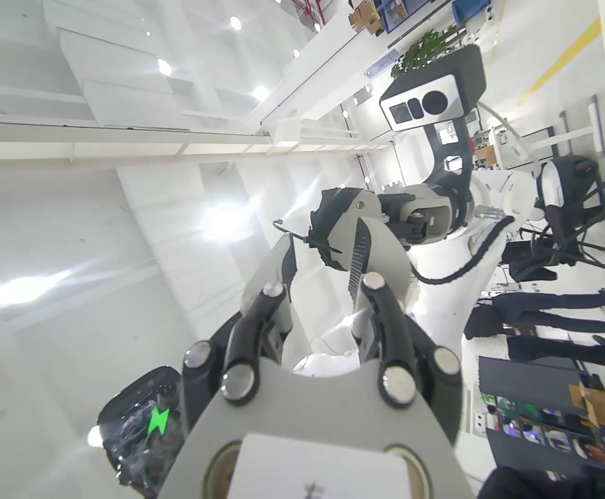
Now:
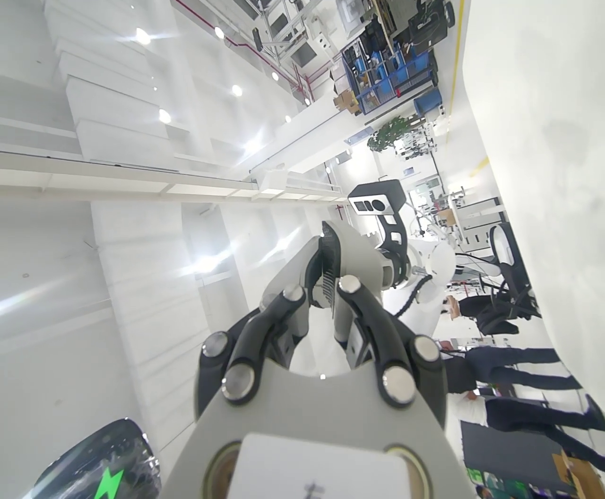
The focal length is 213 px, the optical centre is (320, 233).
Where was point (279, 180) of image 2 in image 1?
[292, 131]
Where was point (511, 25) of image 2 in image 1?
out of view
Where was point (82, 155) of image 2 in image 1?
[95, 120]
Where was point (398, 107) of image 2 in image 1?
[431, 16]
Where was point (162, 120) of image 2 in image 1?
[163, 72]
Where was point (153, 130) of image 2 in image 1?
[156, 85]
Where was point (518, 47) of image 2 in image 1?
out of view
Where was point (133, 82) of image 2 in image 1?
[124, 29]
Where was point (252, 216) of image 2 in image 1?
[269, 173]
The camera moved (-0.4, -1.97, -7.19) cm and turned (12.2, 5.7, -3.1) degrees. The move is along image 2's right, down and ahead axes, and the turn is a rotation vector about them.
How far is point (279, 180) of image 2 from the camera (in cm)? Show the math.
Match in image 1: (292, 131)
Lens distortion: small
With the camera's turn undone = (292, 131) rotated by (-12.2, -5.7, 3.1) degrees = (277, 179)
Disparity in x = 277 - 279 = -2 px, too small to triangulate
Depth: about 563.5 cm
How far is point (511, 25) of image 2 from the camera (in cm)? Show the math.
Match in image 1: out of view, so can't triangulate
Depth: about 21.8 cm
